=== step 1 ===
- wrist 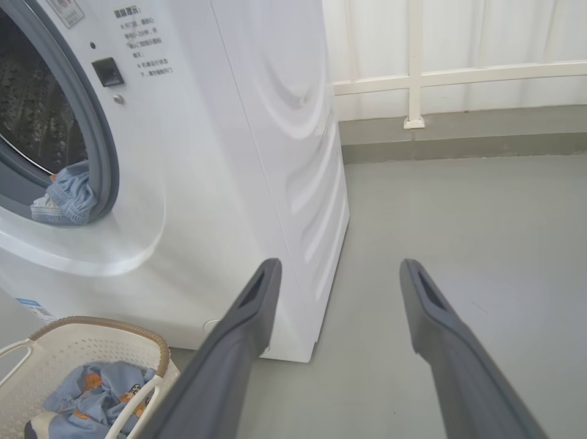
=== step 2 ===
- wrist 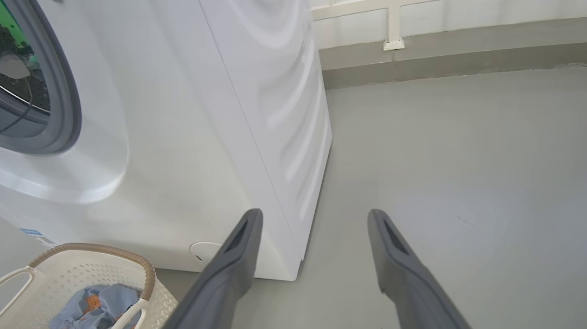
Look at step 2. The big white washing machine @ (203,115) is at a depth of 8.7 in.
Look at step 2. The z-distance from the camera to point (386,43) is 34.0 in.
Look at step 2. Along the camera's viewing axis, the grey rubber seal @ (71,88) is 10.2 in out.
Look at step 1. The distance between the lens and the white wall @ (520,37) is 29.1 in.
